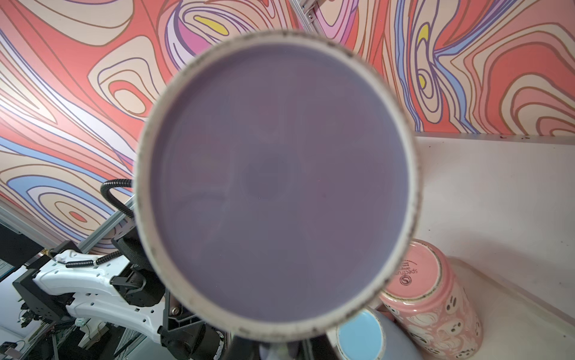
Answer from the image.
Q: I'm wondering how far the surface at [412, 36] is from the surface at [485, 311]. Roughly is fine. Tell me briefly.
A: I get 51cm.
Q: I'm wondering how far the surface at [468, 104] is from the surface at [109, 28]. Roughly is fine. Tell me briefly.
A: I get 91cm.
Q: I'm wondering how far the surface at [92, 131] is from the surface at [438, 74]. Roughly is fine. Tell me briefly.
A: I get 92cm.
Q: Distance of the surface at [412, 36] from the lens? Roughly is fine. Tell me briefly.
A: About 46cm.
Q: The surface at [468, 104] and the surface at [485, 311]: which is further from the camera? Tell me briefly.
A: Looks like the surface at [468, 104].
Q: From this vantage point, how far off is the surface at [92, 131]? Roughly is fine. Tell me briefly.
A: It's about 58cm away.
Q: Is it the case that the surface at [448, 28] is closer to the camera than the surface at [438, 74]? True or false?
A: true
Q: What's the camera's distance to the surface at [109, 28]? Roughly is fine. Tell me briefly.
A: I'd say 54cm.
